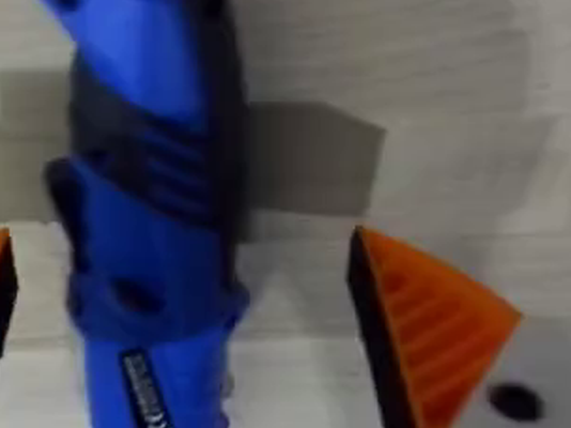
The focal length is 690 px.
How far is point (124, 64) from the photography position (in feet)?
0.512

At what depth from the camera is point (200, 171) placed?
0.176 metres

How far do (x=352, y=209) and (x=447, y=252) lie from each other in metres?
0.040

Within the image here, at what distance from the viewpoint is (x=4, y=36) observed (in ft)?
0.598

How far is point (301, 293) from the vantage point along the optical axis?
0.252m

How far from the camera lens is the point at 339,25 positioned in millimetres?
196

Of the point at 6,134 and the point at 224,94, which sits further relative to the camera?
the point at 6,134

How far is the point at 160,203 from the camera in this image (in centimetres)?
17.7

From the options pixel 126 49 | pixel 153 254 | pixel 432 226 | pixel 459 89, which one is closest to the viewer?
pixel 126 49

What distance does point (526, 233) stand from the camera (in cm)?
24.9

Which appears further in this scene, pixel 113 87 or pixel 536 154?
pixel 536 154

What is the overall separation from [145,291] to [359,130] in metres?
0.082

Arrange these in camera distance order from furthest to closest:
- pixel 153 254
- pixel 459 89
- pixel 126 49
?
pixel 459 89, pixel 153 254, pixel 126 49

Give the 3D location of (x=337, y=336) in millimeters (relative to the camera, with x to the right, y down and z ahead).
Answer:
(19, 47, 267)

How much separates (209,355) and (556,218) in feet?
0.409

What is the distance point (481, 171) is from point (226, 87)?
99 mm

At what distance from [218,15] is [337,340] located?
14.5cm

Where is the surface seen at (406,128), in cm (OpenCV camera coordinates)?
(3.6, -2.6, 21.9)

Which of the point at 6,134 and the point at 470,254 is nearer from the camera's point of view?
the point at 6,134

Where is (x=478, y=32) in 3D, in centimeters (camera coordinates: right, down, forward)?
(5.3, -5.1, 20.4)

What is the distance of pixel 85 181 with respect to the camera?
17.6 centimetres

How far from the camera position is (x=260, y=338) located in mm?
262

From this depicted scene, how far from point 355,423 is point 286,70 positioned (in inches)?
6.46
